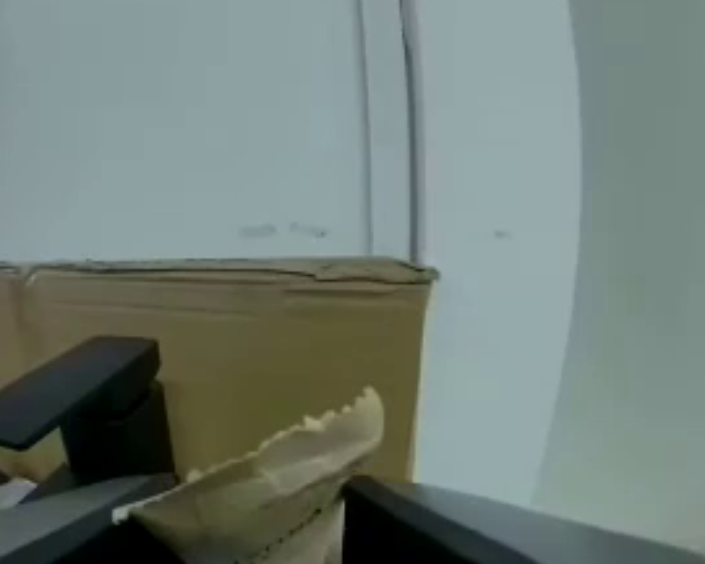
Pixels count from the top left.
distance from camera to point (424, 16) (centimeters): 19.5
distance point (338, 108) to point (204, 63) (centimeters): 9.5
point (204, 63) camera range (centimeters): 22.7
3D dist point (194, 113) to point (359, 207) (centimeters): 12.6
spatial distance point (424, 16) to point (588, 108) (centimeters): 13.1
